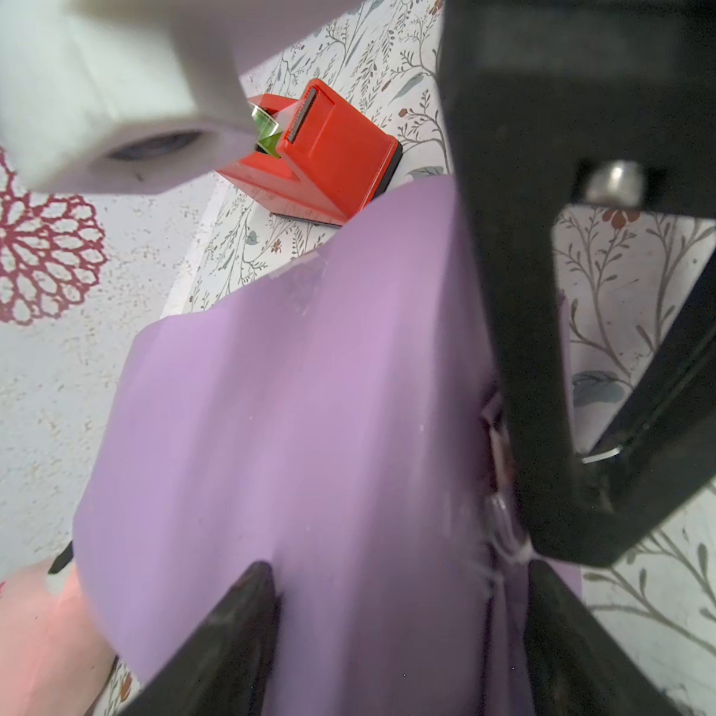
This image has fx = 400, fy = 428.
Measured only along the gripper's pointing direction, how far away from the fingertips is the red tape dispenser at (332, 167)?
20.0 cm.
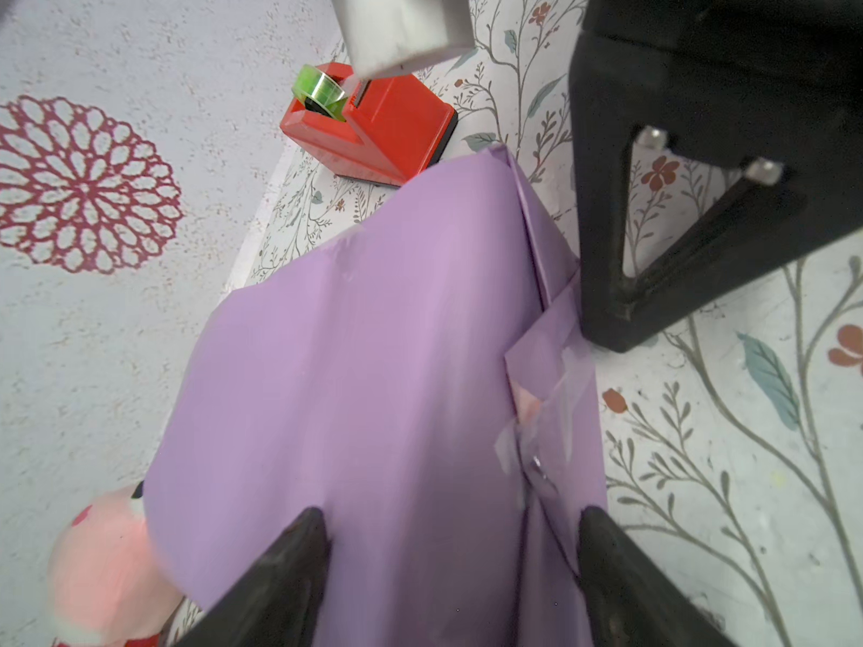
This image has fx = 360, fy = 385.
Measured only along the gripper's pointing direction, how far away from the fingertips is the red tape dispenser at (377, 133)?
19.6 cm.
